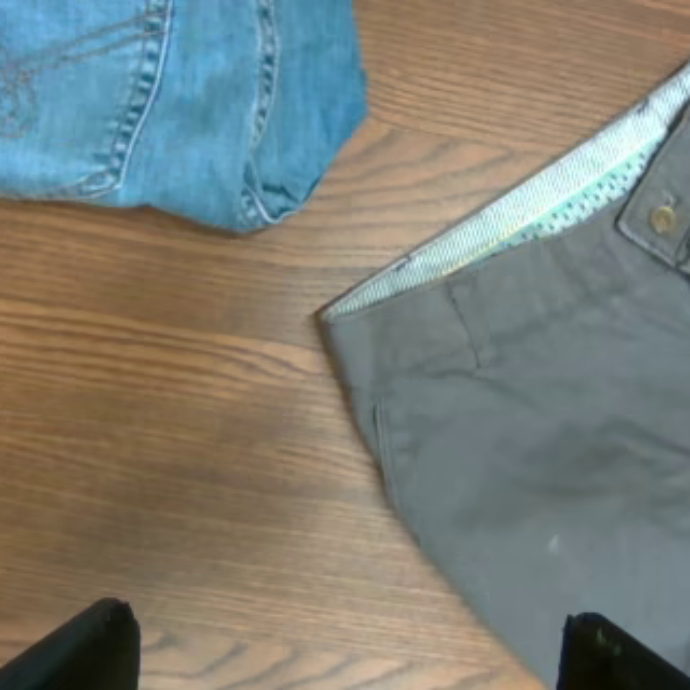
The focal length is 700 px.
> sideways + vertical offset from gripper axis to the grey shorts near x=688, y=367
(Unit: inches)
Right 7.4 inches / down 3.5 inches.
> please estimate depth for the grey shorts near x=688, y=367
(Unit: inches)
15.4 inches.
